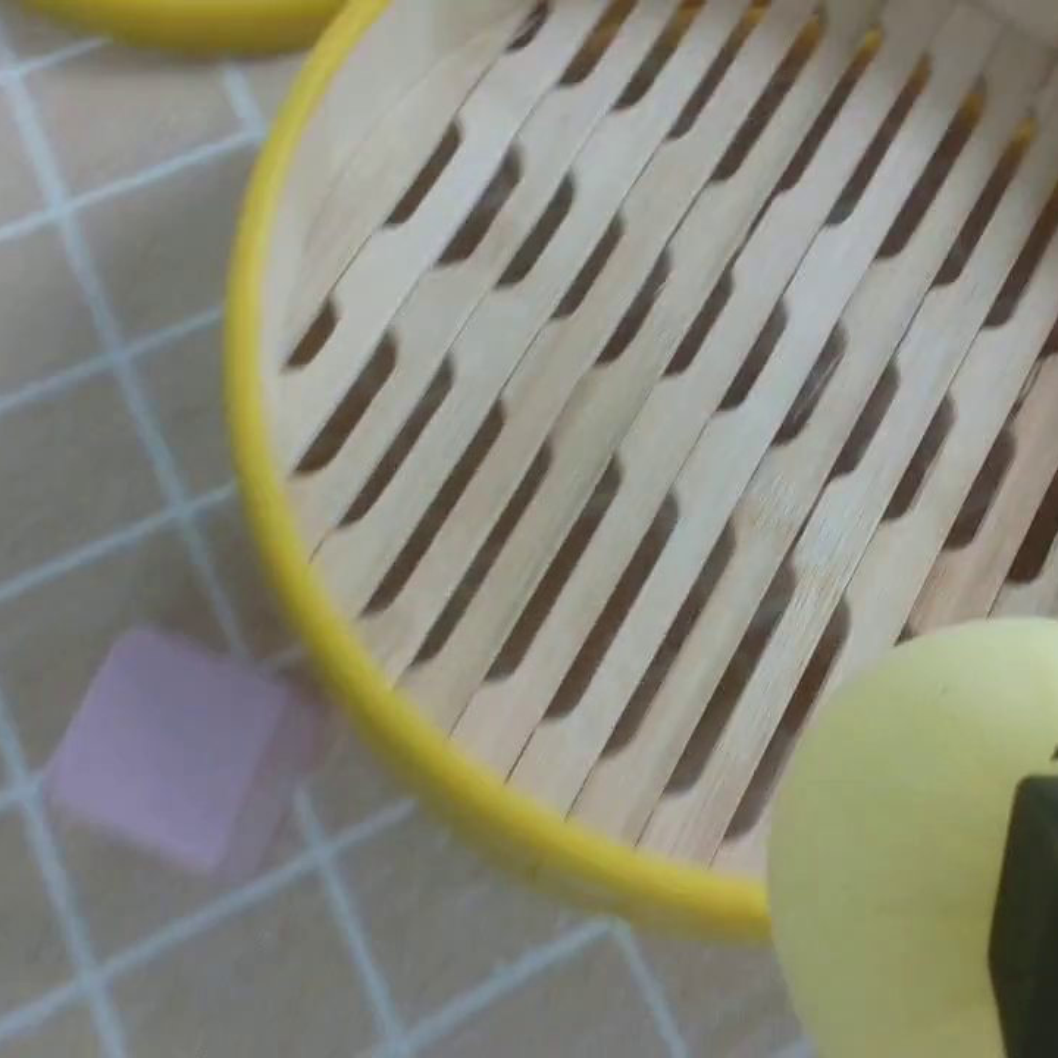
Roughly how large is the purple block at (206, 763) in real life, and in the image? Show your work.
Real size ≈ 4.3 cm
Endpoints: (85, 702), (288, 804)
Size in the image = √((288 - 85)² + (804 - 702)²) = 227 px
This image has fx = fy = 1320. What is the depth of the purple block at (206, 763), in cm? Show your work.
Depth = focal length · real size / size in the image = 1320 · 4.3 / 227 = 25.0 cm
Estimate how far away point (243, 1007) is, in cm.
26.0
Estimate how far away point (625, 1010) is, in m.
0.266
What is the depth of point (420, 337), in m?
0.280
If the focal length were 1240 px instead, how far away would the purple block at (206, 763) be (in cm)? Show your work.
Depth = focal length · real size / size in the image = 1240 · 4.3 / 227 = 23.5 cm
